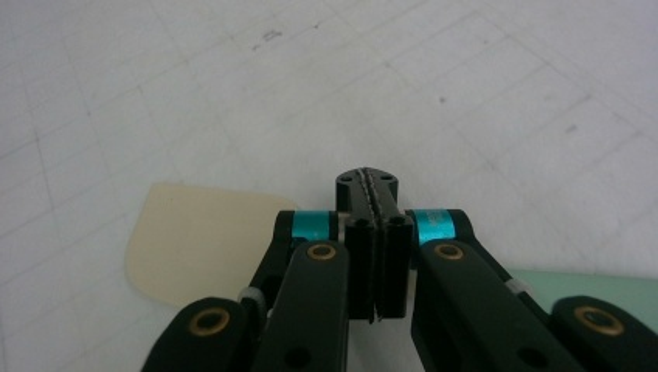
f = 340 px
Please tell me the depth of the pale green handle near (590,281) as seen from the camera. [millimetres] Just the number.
93

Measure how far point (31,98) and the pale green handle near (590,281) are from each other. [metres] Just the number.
0.233

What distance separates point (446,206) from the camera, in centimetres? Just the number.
10.9

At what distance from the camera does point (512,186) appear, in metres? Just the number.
0.109

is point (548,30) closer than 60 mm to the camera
no

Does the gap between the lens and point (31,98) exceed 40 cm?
no

